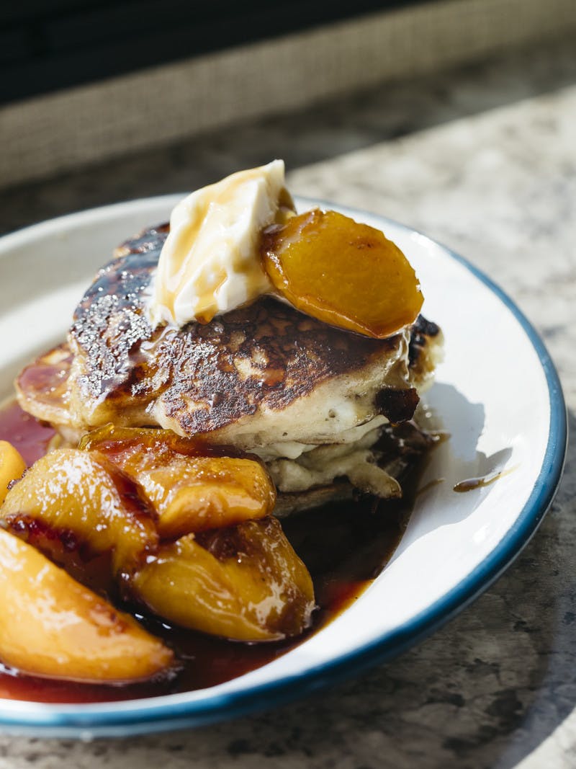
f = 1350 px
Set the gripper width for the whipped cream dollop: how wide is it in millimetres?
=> 34
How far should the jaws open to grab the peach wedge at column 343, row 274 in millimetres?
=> 28
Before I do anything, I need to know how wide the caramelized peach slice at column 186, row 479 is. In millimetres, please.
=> 25
